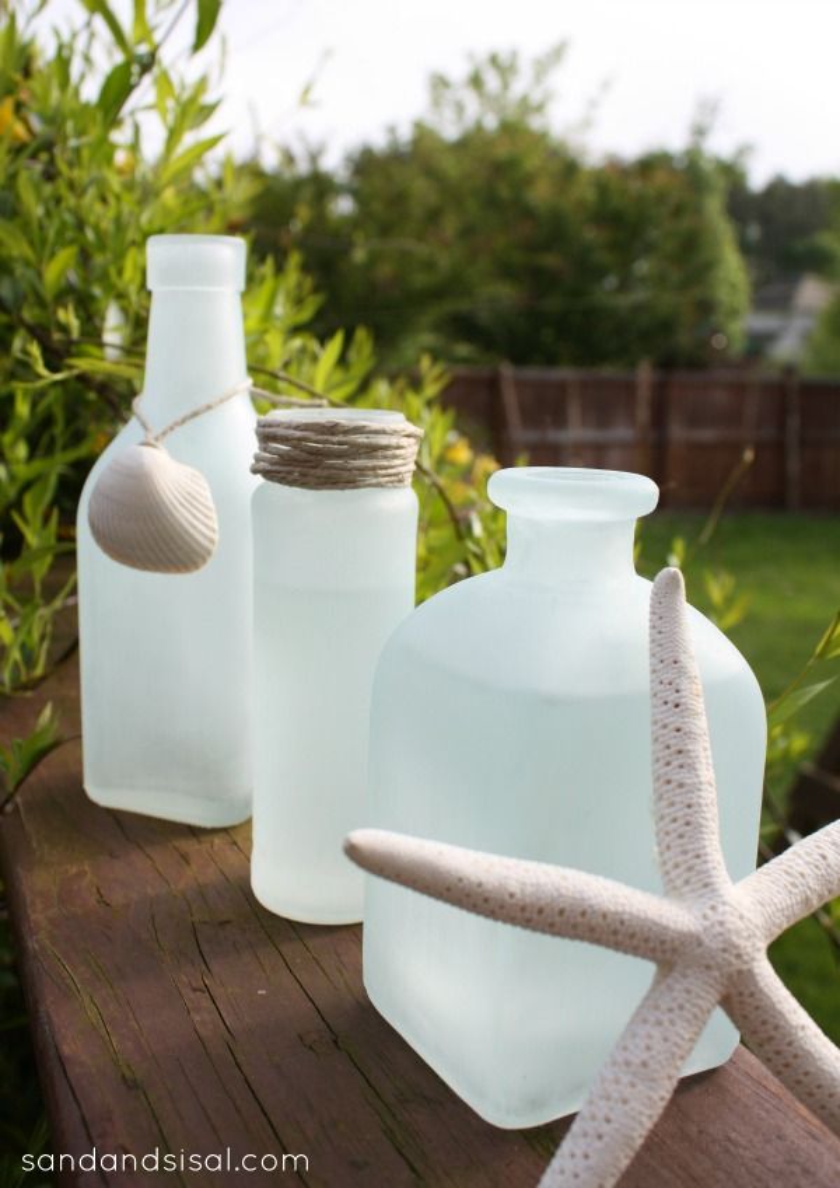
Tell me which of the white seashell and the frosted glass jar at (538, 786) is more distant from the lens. the white seashell
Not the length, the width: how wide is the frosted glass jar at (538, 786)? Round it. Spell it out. eight centimetres
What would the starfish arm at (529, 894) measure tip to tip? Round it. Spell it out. seven centimetres
